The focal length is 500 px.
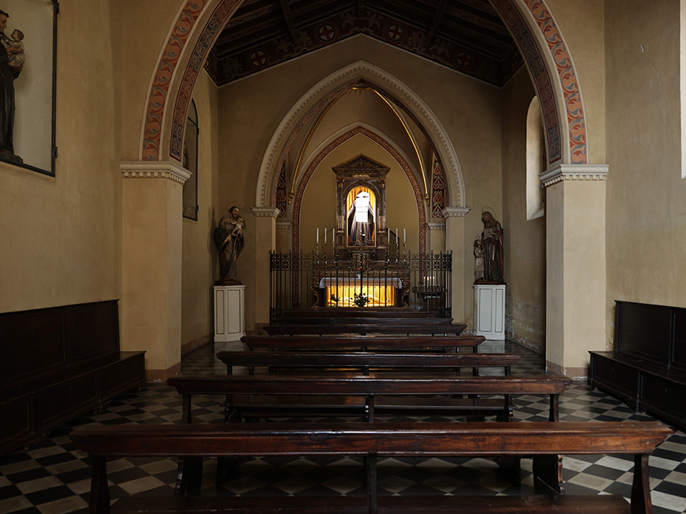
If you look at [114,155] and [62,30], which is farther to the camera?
[114,155]

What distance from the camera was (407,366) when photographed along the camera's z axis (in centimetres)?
462

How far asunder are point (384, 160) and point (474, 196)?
326 inches

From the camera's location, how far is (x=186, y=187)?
9.39 meters

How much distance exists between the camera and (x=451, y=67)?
11577 mm

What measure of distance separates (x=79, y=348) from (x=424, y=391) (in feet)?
13.5

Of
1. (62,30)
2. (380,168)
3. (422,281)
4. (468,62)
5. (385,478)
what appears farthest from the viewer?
(380,168)

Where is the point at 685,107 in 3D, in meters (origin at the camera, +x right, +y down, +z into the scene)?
(3.82, -1.67, 5.57)

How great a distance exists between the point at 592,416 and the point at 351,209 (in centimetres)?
1453

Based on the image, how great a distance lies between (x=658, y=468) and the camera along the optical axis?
388 centimetres

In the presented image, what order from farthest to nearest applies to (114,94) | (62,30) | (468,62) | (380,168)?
(380,168) → (468,62) → (114,94) → (62,30)

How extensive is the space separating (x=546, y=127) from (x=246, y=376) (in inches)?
239

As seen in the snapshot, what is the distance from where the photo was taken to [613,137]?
6.84m

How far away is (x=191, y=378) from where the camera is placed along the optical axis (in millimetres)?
3569

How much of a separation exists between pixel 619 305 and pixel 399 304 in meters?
10.1

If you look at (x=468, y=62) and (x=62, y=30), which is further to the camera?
(x=468, y=62)

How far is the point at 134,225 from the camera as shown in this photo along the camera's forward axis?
22.3 feet

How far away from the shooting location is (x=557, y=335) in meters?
7.18

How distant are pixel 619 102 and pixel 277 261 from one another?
24.8 feet

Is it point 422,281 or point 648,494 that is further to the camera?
point 422,281

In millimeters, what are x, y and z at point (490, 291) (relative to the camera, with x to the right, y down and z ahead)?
(3267, 760, 10990)

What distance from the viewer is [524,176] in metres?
10.3

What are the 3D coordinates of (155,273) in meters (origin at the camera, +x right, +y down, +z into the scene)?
(-2.57, 0.22, 6.77)
